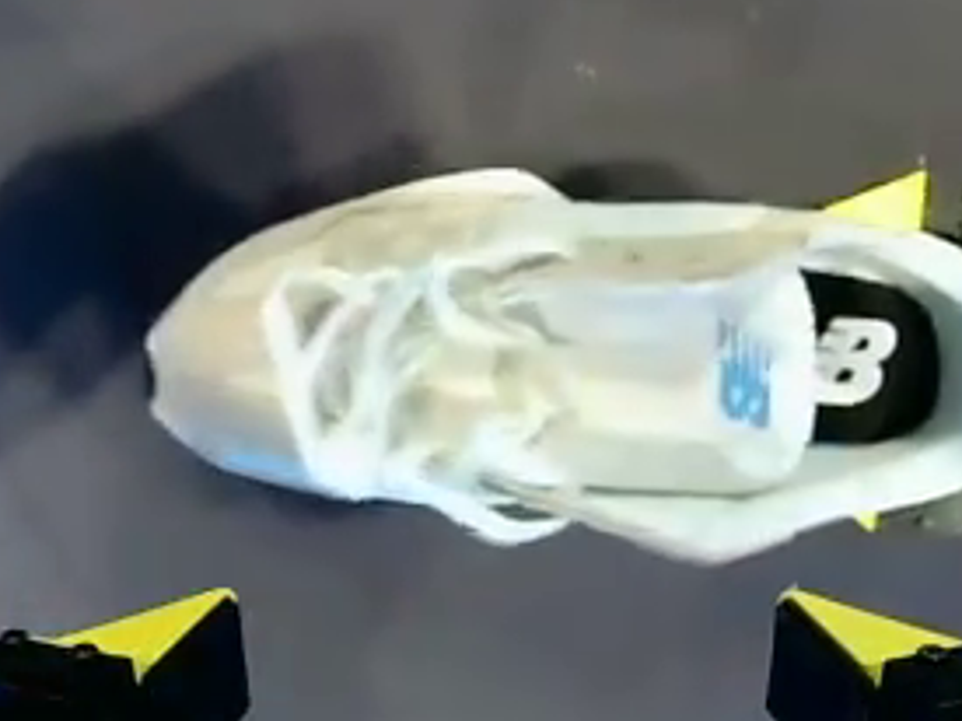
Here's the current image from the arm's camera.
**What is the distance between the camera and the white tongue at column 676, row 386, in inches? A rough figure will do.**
about 7 inches

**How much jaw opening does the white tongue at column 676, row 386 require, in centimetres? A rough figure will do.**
about 7 centimetres

